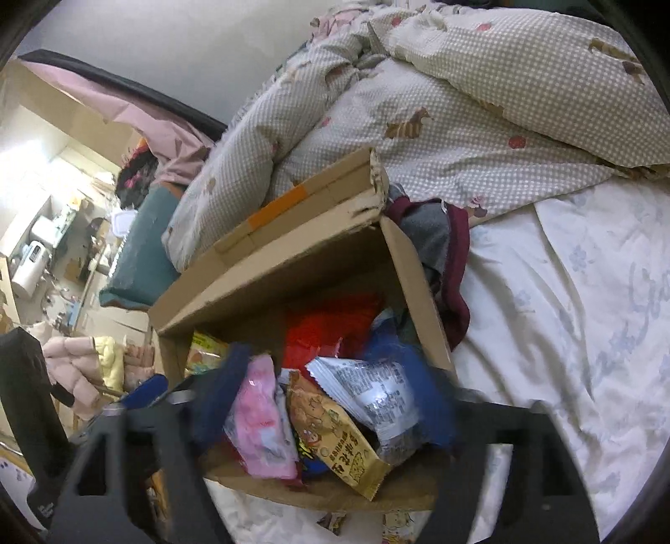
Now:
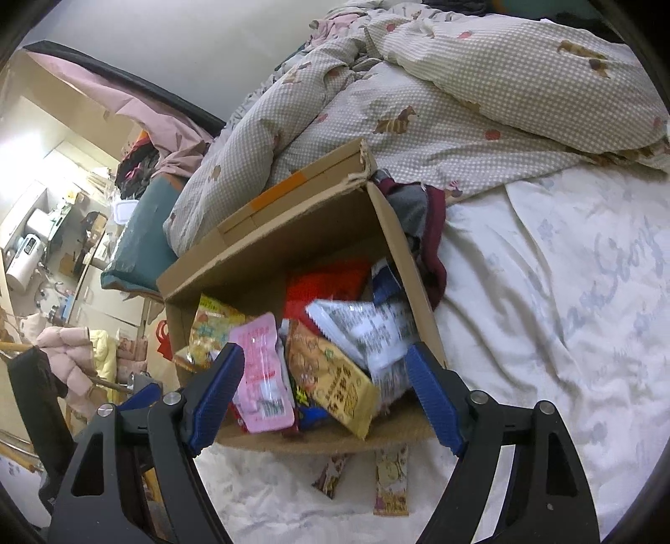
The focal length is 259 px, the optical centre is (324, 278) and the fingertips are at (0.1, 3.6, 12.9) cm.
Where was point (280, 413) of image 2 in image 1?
[282, 463]
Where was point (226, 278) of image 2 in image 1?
[221, 314]
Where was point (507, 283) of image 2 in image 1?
[537, 326]
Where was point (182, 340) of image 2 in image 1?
[178, 375]
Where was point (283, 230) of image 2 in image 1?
[283, 270]
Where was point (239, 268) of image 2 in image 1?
[235, 303]
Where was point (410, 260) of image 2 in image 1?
[428, 299]
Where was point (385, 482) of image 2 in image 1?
[392, 526]
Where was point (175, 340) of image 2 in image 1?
[170, 375]
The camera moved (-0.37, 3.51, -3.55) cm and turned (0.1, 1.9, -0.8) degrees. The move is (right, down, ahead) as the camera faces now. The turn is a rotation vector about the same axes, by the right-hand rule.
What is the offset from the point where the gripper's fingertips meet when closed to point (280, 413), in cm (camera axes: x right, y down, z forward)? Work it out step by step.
In image 1: (282, 463)
Lens distortion: too large to triangulate
Depth by eye: about 19.9 cm
Right of the camera: about -3.8 cm
Down from the camera: about 11.7 cm
From the fingertips = (right, down, depth) - fingertips = (-3.8, 11.7, 19.9) - (0.1, 3.6, 12.9) = (-3.9, 8.1, 7.0) cm
Is that point where the fingertips would close? no
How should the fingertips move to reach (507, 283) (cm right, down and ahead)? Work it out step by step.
In image 1: (537, 326)
Lens distortion: too large to triangulate
Depth by eye: about 18.7 cm
Right of the camera: about 16.2 cm
Down from the camera: about 0.4 cm
From the fingertips = (right, down, depth) - fingertips = (16.2, 0.4, 18.7) - (0.1, 3.6, 12.9) = (16.1, -3.2, 5.8) cm
Is that point where the fingertips would close? no
